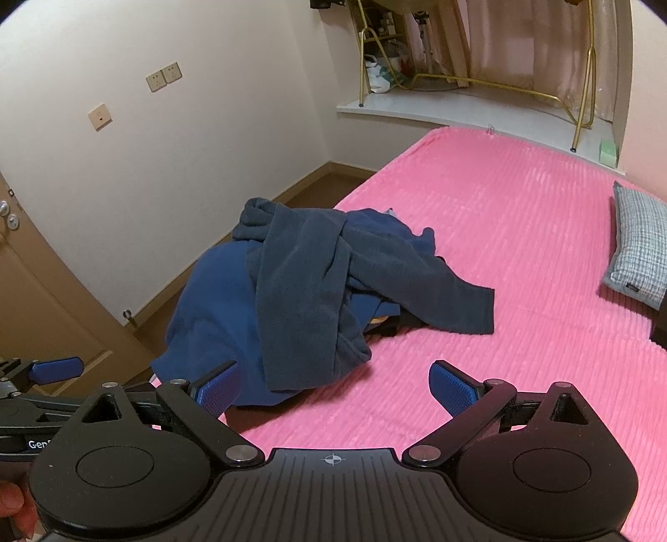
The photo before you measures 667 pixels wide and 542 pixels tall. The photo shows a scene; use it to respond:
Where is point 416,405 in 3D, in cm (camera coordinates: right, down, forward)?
(15.4, 20.7, 50.5)

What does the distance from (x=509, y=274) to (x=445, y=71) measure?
1.76 metres

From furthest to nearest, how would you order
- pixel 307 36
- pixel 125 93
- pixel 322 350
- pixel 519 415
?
pixel 307 36, pixel 125 93, pixel 322 350, pixel 519 415

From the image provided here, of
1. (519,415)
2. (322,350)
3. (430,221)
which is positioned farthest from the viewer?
(430,221)

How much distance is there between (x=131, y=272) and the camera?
1445mm

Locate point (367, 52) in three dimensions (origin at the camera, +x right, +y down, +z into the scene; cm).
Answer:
(25.5, -152.9, 159.1)

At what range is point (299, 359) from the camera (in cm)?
45.3

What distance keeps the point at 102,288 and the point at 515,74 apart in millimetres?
2757

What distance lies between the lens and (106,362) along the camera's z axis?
112.2 cm

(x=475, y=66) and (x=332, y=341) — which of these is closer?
(x=332, y=341)

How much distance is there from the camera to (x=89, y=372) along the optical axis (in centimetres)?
107.5

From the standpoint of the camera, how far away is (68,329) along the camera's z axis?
938 mm

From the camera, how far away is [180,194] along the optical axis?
58.83 inches

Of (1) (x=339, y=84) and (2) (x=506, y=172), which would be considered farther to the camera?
(1) (x=339, y=84)

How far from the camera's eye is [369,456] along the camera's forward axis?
0.189ft

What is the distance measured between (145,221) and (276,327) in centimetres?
135.6

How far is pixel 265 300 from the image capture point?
1.513ft

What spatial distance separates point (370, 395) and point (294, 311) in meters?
0.22

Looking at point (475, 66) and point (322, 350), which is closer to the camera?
point (322, 350)

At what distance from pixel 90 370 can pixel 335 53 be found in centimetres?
211.5

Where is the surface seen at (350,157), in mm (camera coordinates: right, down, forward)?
(144, -868, 1953)

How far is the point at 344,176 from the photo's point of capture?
2087mm

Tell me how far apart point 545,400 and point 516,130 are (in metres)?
1.50
